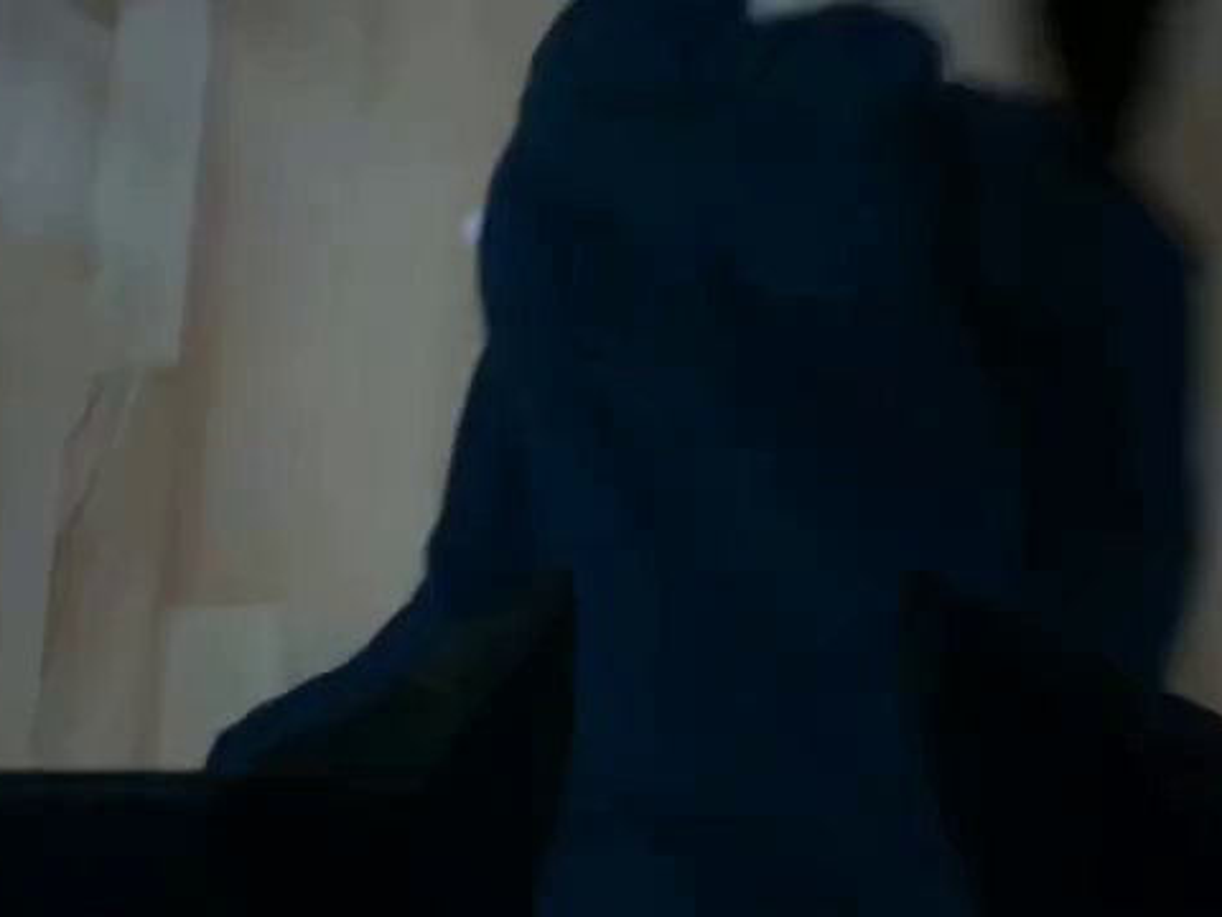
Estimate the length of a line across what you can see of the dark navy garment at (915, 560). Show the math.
Real span ≈ 17.1 cm
Edges: (485, 361), (1157, 672)
Span in the image = sqrt((1157 - 485)^2 + (672 - 361)^2) = 740 px
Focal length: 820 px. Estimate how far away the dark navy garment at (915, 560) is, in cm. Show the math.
Distance from the camera = focal length * real span / span in the image = 820 * 17.1 / 740 = 18.9 cm
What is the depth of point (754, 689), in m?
0.184
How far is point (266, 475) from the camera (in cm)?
24.4
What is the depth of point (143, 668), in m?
0.245
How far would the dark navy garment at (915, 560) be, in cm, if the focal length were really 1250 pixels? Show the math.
Distance from the camera = focal length * real span / span in the image = 1250 * 17.1 / 740 = 28.9 cm
